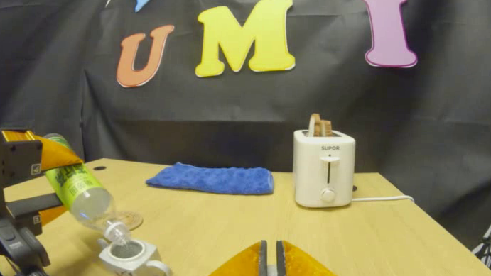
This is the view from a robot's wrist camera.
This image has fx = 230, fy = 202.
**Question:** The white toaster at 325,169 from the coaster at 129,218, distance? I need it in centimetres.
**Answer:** ~40.2 cm

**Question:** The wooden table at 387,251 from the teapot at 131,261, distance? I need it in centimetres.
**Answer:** ~33.5 cm

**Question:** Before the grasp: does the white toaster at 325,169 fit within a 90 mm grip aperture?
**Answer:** No

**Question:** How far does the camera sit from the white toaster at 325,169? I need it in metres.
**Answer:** ~0.431 m

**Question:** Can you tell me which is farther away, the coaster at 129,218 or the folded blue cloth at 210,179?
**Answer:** The folded blue cloth

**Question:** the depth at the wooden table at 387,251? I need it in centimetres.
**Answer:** ~27.2 cm

